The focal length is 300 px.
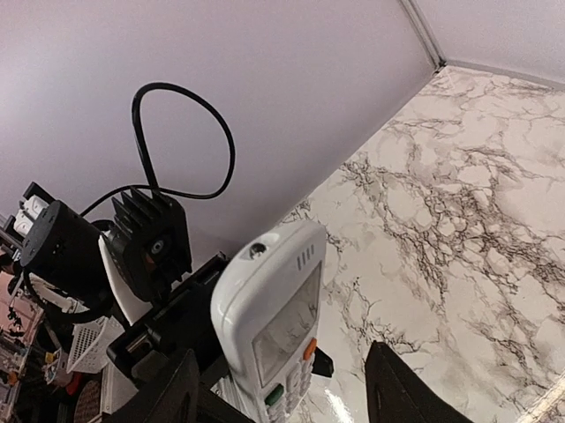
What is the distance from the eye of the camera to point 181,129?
564mm

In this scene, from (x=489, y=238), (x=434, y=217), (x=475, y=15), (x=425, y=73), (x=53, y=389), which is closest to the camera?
(x=489, y=238)

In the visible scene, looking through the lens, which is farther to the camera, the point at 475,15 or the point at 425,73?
the point at 425,73

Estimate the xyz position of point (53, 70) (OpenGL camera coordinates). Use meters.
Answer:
(-0.421, 0.264, -0.427)

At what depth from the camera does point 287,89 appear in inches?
23.37

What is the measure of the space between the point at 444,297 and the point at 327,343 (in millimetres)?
170

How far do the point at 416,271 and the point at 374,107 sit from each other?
0.441 meters

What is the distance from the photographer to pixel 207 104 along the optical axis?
0.554m

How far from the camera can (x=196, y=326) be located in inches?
6.10

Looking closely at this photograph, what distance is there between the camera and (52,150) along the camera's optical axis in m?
0.497

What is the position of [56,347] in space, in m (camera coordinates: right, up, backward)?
(-2.228, -1.409, -2.322)

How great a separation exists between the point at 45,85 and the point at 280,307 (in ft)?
2.052

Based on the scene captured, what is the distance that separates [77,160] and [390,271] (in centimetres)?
60.6

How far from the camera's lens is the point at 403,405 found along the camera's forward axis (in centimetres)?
6.4

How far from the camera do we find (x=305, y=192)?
699 millimetres

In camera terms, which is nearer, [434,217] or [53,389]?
[434,217]

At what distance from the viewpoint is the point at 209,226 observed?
0.677 m

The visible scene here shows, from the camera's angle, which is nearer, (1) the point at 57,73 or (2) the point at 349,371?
(2) the point at 349,371

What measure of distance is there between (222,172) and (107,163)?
0.244m

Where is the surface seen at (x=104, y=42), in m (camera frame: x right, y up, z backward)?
(-0.314, 0.306, -0.439)

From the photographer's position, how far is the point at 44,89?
43.8 cm

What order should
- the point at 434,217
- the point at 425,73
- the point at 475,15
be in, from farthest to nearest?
the point at 425,73, the point at 475,15, the point at 434,217

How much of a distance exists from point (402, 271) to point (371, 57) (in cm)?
49.1
